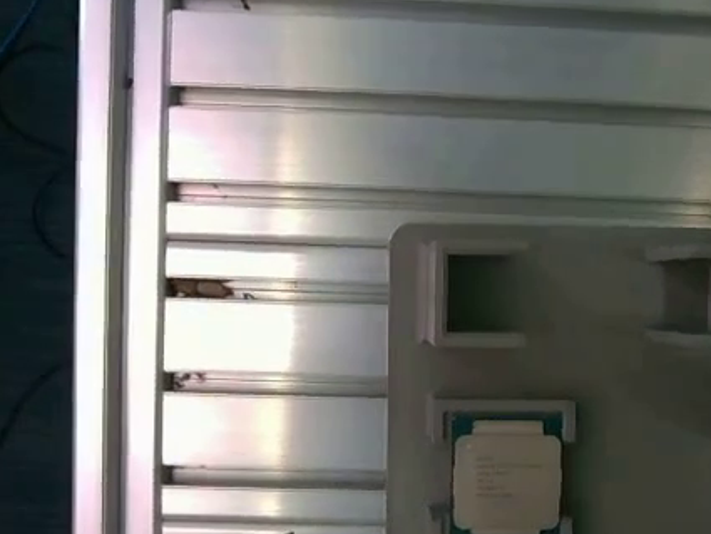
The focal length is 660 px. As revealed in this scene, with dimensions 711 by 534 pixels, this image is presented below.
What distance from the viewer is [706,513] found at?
0.880 ft

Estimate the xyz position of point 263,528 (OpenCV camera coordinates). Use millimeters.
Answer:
(-39, 111, 278)

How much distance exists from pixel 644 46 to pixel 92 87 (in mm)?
231

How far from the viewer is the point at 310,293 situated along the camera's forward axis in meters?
0.28

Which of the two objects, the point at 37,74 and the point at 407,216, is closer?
the point at 407,216

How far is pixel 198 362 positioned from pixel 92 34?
0.463 feet

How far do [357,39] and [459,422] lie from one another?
0.533 ft

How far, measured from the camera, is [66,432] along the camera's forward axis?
3.633 ft

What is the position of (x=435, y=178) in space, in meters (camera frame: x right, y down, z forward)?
(0.034, -0.037, 0.278)

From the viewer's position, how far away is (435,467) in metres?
0.27

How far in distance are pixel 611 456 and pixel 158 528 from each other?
0.638 ft

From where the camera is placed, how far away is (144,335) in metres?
0.28

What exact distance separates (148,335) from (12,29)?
1042 mm

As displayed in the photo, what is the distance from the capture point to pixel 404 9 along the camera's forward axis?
280 millimetres

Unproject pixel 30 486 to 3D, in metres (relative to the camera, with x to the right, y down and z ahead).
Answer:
(-0.542, 0.367, 1.107)

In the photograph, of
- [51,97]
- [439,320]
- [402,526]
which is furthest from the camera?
[51,97]

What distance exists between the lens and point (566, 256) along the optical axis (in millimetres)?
270

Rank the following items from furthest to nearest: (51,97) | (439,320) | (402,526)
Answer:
(51,97) → (402,526) → (439,320)

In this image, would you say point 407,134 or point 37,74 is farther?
point 37,74

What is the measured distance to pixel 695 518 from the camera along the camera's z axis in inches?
10.56

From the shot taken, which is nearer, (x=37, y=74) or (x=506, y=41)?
(x=506, y=41)

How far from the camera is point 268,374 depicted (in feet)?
0.92

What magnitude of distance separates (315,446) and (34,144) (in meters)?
1.01
